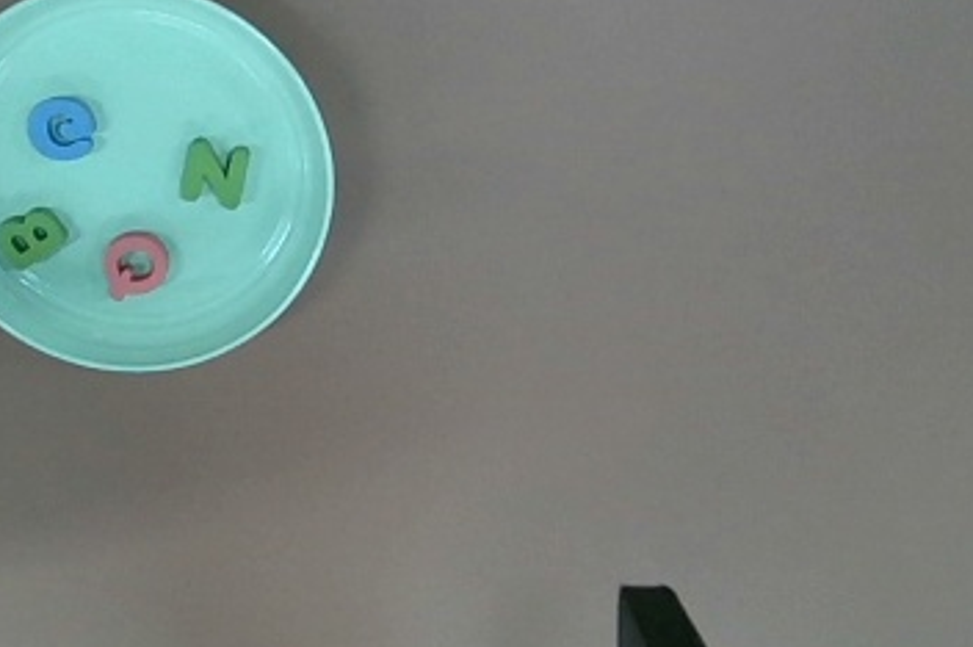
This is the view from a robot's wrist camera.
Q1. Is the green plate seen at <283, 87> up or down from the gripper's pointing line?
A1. It's up.

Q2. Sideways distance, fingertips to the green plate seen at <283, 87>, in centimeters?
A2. About 3.0 centimeters to the left, I think.

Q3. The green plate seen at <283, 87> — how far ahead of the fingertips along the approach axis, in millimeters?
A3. 369 millimeters in the pointing direction.

